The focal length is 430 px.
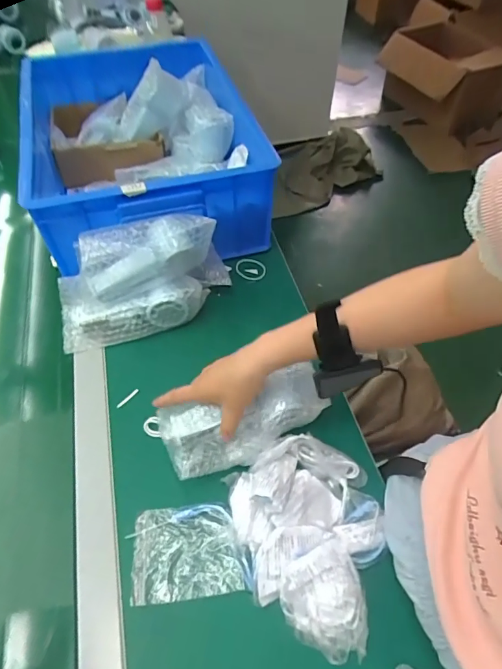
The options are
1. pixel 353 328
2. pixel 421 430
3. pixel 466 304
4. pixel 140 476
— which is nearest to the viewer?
pixel 466 304

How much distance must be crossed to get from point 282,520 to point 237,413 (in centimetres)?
11.9

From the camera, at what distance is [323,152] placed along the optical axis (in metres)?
1.962

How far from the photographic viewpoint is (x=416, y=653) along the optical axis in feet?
1.395

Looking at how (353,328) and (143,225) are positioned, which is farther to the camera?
(143,225)

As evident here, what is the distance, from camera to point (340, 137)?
2.030 m

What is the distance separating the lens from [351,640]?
390 mm

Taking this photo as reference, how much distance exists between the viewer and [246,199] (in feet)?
2.056

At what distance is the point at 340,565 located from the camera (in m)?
0.414

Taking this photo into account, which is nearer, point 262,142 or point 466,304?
point 466,304

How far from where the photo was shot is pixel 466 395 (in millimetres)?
1329

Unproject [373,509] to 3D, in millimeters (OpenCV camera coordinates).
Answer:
(131, 187, 459)

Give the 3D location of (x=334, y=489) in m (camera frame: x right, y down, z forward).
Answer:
(0.092, 0.171, 0.474)

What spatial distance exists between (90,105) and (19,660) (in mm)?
879

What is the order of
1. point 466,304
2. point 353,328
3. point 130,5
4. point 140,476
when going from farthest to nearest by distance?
point 130,5 → point 140,476 → point 353,328 → point 466,304

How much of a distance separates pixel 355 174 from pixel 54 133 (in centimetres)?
160.1

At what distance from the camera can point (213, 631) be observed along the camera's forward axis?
445 mm

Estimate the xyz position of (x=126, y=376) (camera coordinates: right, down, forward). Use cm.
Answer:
(-16.3, 5.5, 56.4)

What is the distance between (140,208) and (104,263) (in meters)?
0.086

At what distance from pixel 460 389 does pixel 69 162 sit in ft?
3.999

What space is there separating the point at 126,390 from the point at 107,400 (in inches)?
1.00

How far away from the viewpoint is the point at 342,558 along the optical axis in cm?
41.9

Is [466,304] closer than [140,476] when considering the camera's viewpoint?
Yes
